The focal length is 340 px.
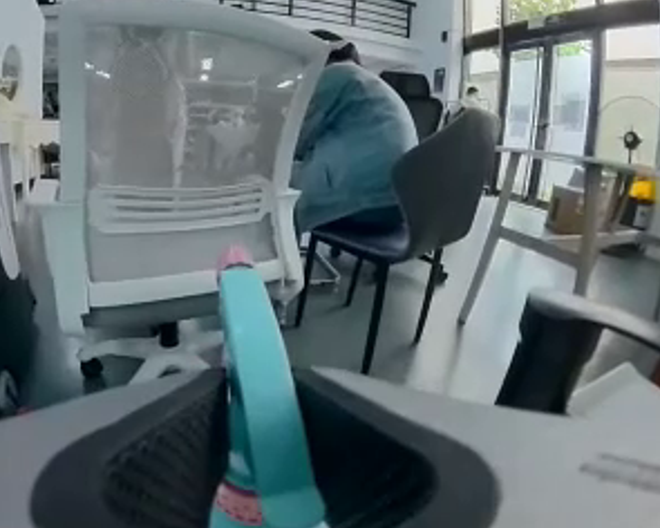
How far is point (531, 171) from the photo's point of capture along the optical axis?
14.692 ft

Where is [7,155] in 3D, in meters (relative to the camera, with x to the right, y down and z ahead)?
(-2.383, -0.725, 1.698)

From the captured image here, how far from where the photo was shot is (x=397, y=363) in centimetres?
114.0

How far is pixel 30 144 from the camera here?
2.073 meters

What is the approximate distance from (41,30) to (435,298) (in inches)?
181.79

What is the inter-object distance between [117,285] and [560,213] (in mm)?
3992

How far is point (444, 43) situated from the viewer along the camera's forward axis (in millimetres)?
4823

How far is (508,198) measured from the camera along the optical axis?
120.5cm

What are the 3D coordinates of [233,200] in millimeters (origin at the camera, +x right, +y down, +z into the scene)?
(-179, -118, 608)

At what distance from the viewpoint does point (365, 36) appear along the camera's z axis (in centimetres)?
495.0

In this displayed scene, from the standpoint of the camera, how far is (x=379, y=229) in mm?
1063

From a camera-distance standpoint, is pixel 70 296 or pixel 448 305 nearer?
pixel 70 296

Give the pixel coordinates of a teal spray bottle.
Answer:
[258, 455]

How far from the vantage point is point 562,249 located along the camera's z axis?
3.439 ft

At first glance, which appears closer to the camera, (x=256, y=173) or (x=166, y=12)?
(x=166, y=12)

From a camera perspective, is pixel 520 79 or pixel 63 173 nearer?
pixel 63 173

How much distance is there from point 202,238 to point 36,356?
2.398 feet

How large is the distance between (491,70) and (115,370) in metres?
5.762
